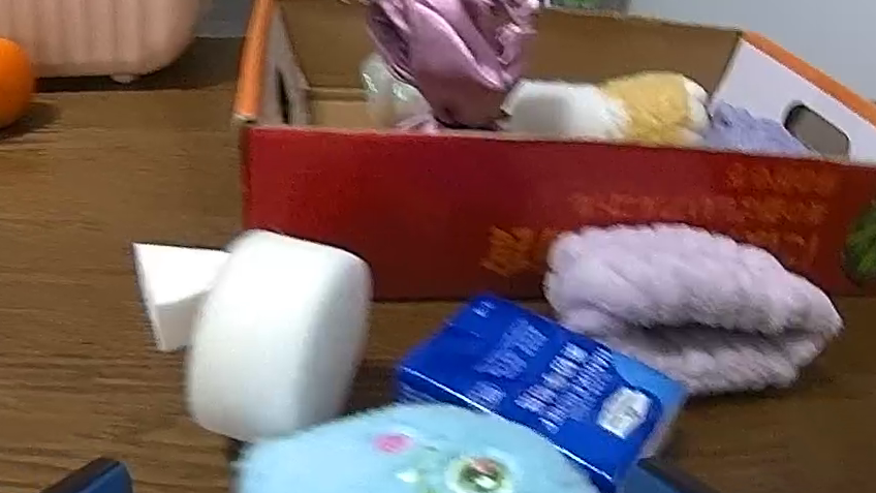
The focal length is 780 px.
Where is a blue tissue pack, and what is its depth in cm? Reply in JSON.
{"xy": [498, 357], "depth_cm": 23.0}
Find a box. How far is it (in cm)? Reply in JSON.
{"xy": [451, 212], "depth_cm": 27.3}
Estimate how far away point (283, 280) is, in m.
0.197
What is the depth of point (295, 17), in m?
0.448
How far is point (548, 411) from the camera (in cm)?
20.9
